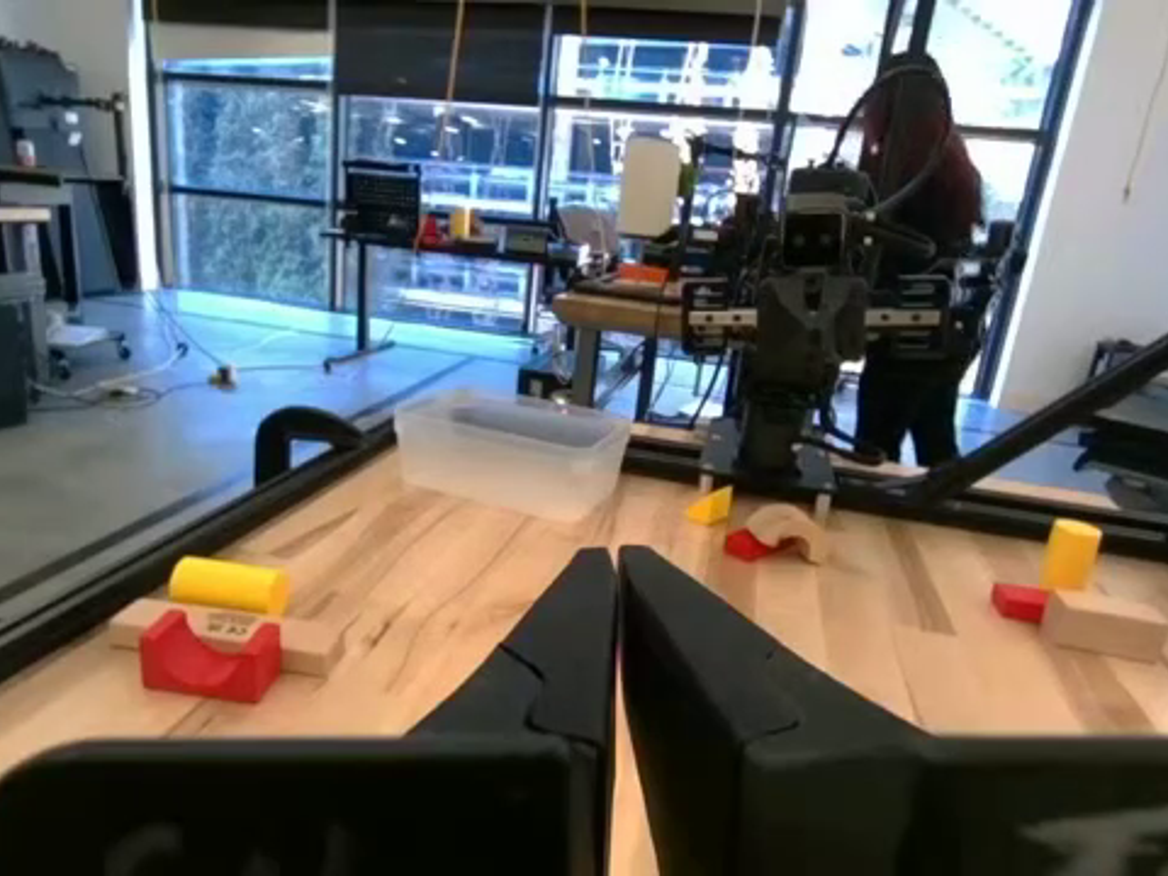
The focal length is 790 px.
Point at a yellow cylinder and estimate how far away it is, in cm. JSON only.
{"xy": [210, 582], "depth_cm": 45.6}
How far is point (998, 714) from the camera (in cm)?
43.5
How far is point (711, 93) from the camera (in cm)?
454.3
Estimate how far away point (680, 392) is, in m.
3.537
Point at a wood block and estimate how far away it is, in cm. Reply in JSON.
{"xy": [1108, 624], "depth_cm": 50.5}
